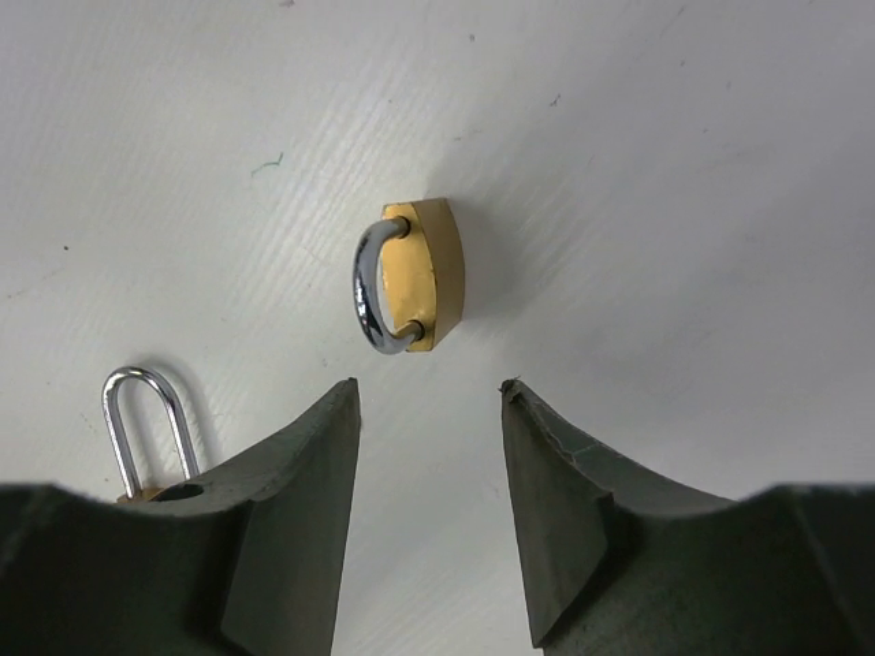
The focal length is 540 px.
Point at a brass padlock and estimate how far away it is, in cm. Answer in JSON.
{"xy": [417, 239], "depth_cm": 16.5}
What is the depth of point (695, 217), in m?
0.176
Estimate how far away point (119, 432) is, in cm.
27.0
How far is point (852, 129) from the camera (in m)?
0.158
